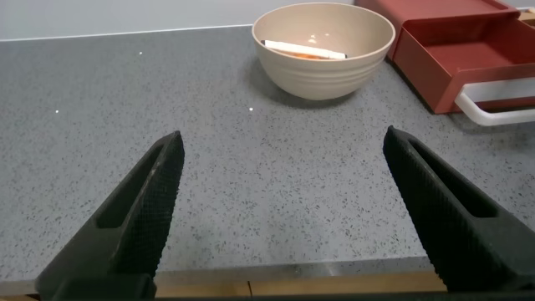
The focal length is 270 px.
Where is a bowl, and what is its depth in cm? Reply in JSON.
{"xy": [344, 28], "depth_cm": 44.4}
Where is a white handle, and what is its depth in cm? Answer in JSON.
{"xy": [515, 88], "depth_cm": 35.7}
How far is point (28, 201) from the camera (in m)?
0.31
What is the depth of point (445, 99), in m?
0.36
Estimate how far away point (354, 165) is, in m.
0.33
